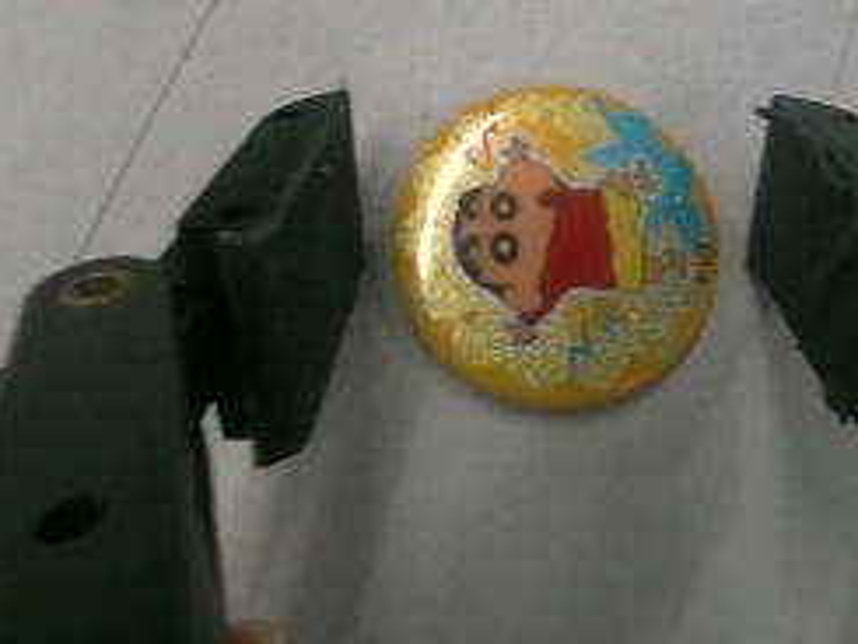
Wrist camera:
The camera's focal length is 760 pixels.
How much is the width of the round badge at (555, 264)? roughly 4.3 centimeters
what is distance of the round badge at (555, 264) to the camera roughly 9.9 centimeters
